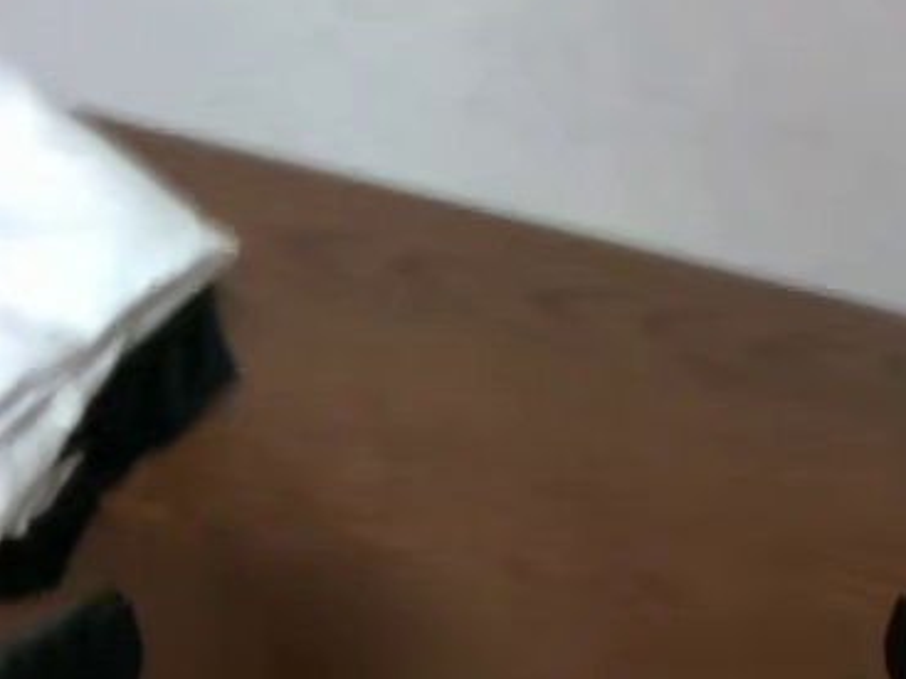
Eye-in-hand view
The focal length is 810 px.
> How far should the hand move laterally to line up with the black garment located at (174, 374) in centimeters? Roughly is fine. Return JSON. Use signs: + is right.
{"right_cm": -17}
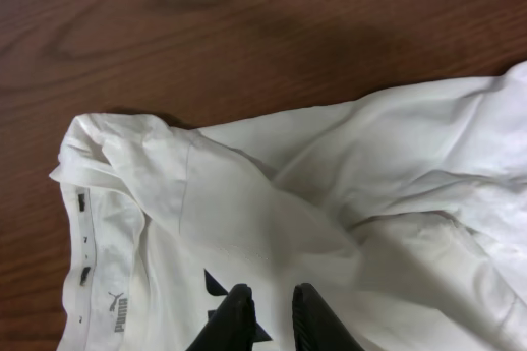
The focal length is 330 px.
> How far should the hand move laterally to line up with the white cloth located at (405, 197) in centimeters? Roughly is fine. Return JSON. Count right as positive.
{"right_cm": 8}
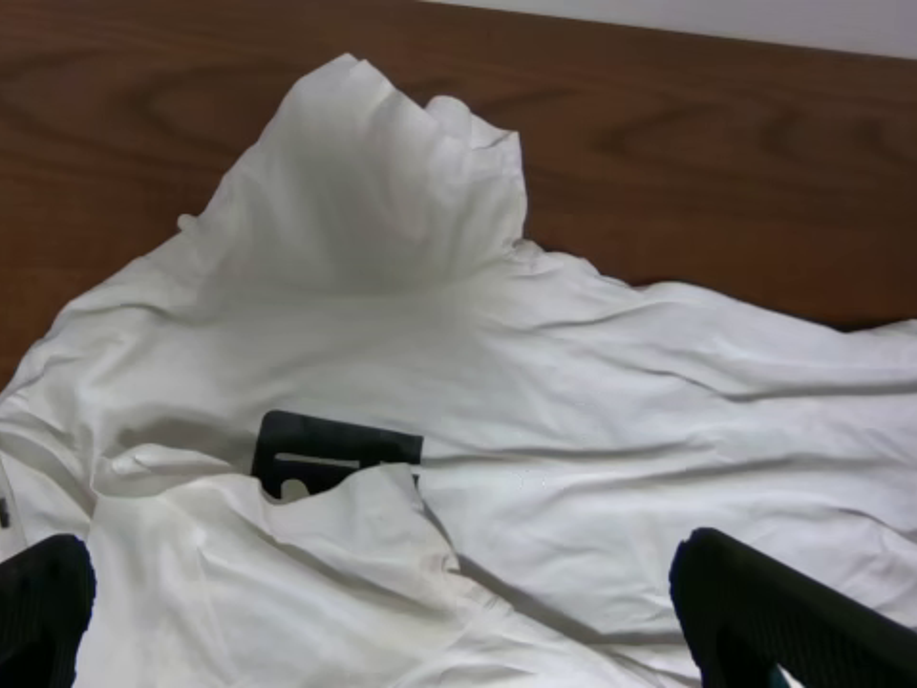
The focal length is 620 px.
> How far should the hand move laterally to line up with the white T-shirt located at (633, 413) in centimeters? Roughly is fine. Return JSON. Use signs: + is right.
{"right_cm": 15}
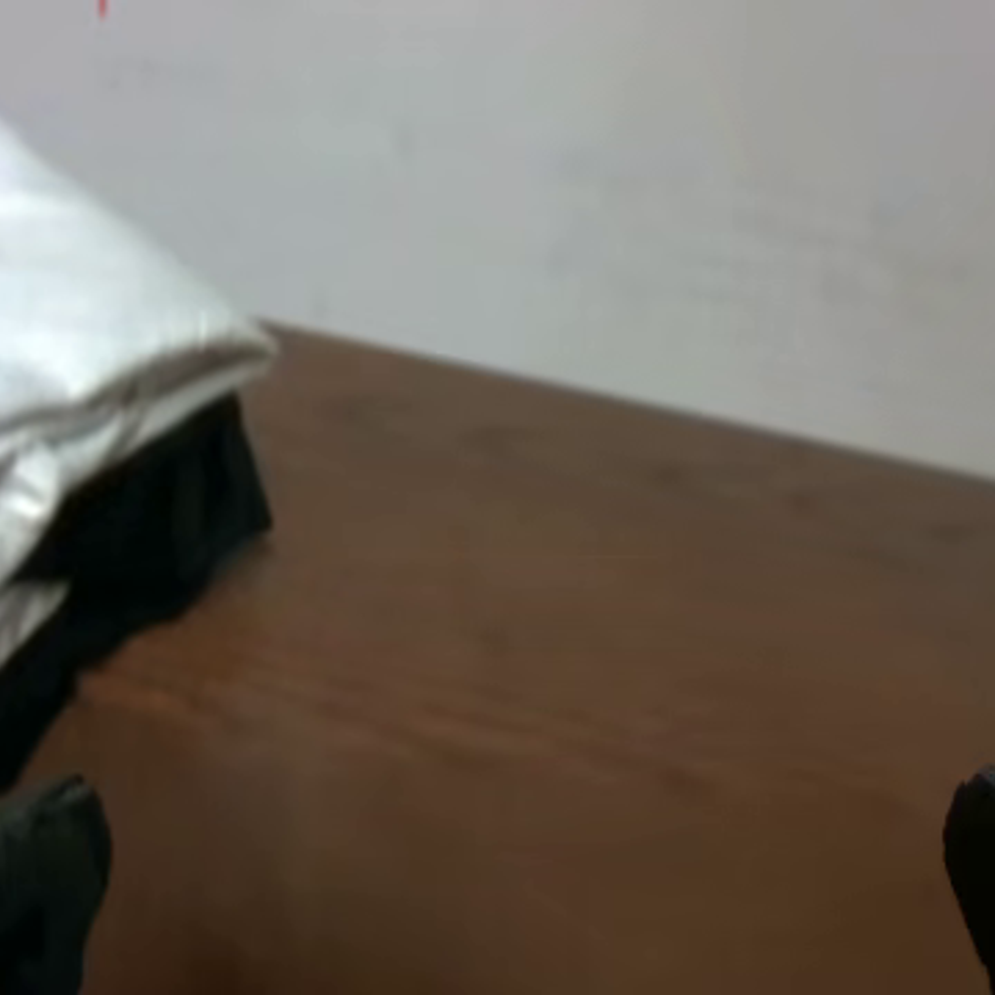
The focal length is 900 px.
> How far should the hand move laterally to line up with the black garment located at (142, 540) in centimeters? Roughly is fine. Return JSON. Count right as positive.
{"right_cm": -13}
